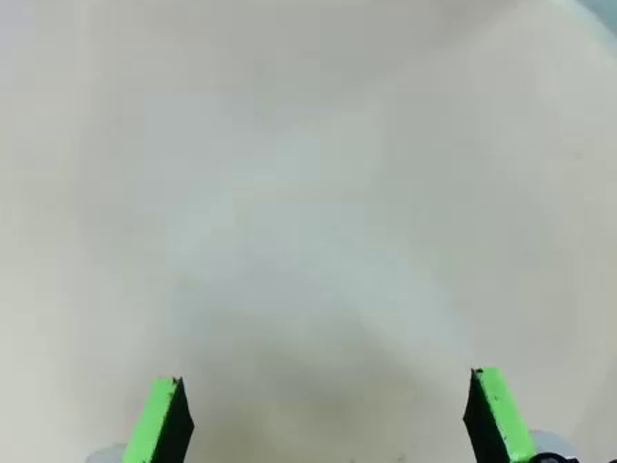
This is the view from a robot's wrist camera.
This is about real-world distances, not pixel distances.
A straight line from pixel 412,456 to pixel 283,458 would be 70 millimetres long.
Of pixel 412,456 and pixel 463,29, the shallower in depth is pixel 412,456.
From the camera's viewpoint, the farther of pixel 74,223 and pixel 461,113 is pixel 461,113.
